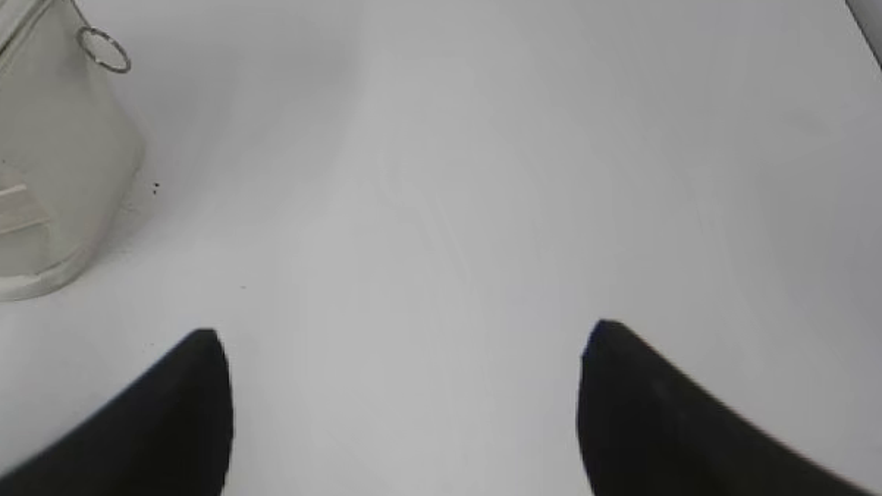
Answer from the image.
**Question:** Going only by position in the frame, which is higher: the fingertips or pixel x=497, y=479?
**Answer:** The fingertips are higher in the frame.

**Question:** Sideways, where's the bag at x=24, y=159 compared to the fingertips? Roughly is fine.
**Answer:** Probably 7 inches to the left.

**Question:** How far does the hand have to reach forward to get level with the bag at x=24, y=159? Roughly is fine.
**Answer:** Around 9 inches forward.

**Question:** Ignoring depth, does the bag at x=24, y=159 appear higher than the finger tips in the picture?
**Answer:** Yes.

